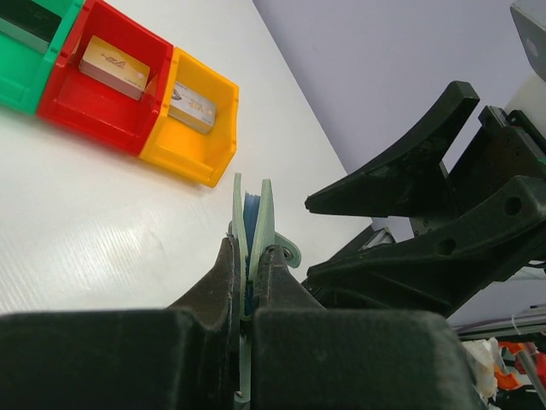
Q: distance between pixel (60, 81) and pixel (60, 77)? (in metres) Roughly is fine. 0.02 metres.
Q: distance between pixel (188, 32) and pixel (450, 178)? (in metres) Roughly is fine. 0.62 metres.
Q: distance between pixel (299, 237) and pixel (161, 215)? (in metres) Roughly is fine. 0.27 metres.
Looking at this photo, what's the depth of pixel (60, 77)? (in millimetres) 377 millimetres.
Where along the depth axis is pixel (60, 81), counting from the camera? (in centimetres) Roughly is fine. 39 centimetres.
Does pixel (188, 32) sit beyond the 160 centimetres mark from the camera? No.
